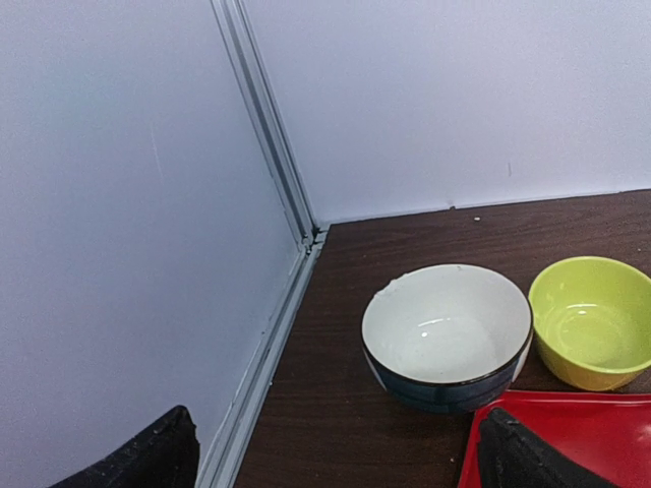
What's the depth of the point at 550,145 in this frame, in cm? 39.8
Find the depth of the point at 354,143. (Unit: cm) 46.5
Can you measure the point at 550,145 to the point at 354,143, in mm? 283
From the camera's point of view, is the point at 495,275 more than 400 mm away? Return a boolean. False
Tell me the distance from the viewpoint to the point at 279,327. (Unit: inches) 14.1
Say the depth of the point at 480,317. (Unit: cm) 23.7
